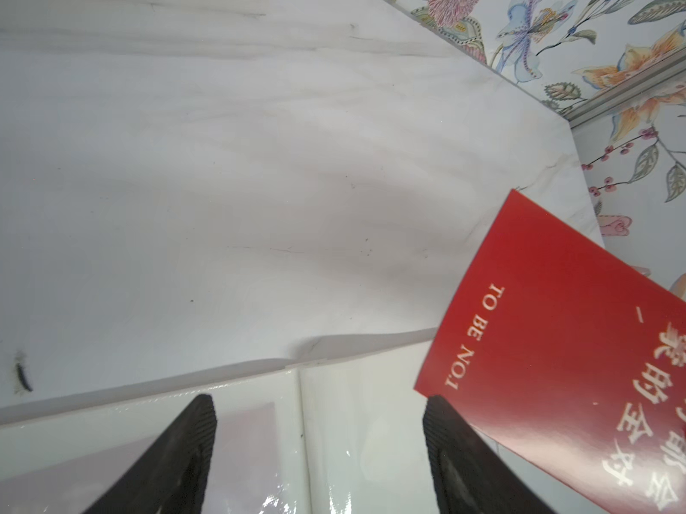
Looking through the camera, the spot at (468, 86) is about 461 millimeters away.
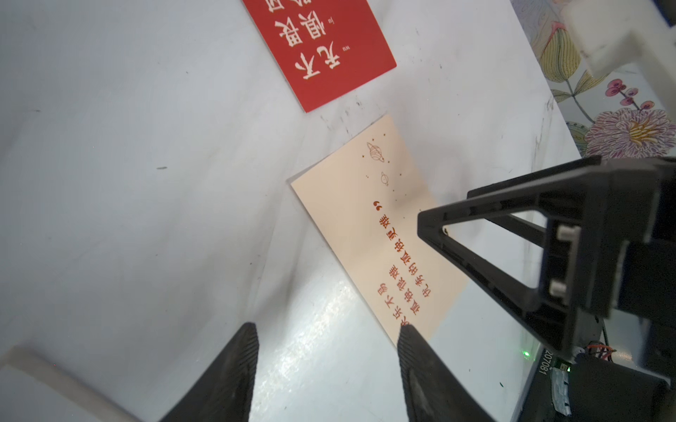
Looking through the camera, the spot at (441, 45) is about 212 millimeters away.
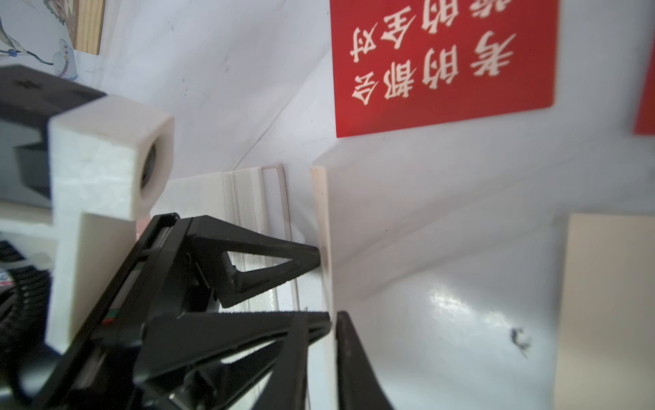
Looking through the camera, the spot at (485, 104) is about 96 millimeters away.
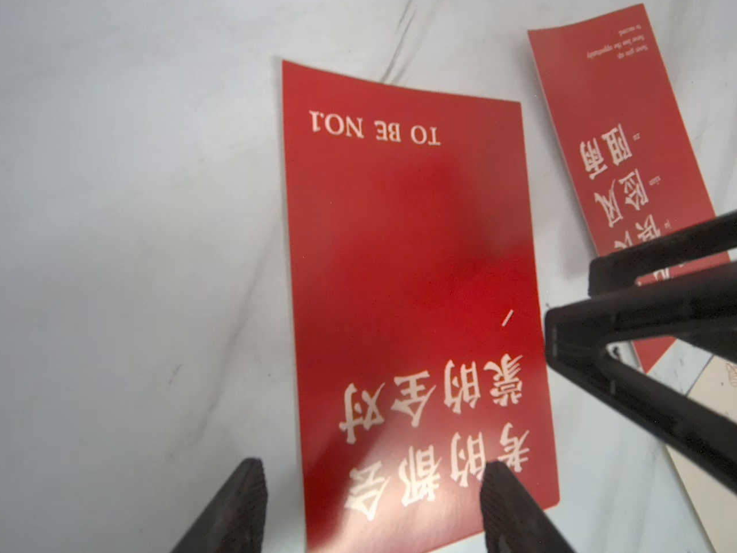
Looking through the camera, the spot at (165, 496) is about 99 millimeters away.
